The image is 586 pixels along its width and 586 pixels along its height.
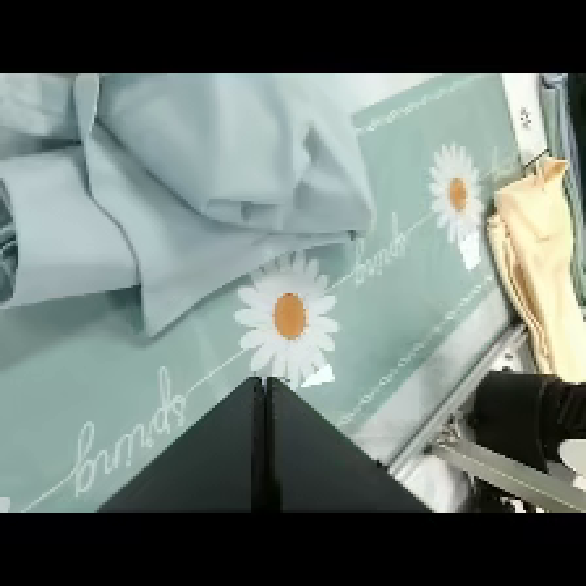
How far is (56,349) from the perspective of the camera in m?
0.378

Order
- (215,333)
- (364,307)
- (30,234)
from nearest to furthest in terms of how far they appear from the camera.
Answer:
(30,234) < (215,333) < (364,307)

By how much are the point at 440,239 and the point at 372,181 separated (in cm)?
12.8

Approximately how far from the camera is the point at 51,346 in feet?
1.231

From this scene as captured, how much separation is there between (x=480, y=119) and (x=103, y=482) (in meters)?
0.618

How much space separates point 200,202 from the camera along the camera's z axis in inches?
17.75

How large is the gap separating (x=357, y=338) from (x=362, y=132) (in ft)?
0.648

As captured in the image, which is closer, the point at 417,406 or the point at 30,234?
the point at 30,234

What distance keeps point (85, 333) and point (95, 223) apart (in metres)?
0.070

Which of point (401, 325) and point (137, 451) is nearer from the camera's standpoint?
point (137, 451)

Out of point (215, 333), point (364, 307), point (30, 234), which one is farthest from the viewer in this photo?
point (364, 307)

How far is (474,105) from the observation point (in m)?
0.759

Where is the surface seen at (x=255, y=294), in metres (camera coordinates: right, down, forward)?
(-0.014, -0.007, 0.494)

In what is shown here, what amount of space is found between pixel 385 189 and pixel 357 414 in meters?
0.224

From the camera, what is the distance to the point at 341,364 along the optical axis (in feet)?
1.838

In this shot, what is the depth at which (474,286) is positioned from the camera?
73.7 centimetres

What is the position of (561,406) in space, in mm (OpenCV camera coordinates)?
(283, 102, 617)

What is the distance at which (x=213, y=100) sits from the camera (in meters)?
0.431

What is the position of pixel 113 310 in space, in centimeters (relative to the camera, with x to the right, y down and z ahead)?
(-10.3, 0.4, 40.6)

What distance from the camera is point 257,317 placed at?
0.494m

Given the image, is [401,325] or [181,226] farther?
[401,325]

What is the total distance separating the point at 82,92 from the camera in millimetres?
399

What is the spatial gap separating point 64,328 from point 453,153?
0.510m
